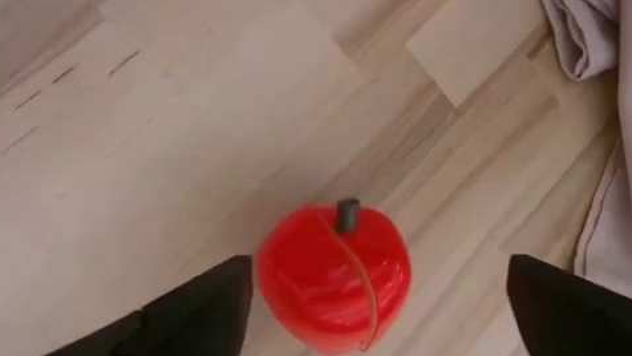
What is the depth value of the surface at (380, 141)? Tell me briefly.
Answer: Close to 0.207 m.
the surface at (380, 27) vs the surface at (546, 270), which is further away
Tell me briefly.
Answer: The surface at (380, 27).
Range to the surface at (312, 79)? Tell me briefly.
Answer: Approximately 0.198 m.
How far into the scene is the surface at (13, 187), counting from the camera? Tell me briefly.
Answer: It's 0.171 m away.
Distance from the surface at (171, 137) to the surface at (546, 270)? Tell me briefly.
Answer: It comes to 0.149 m.
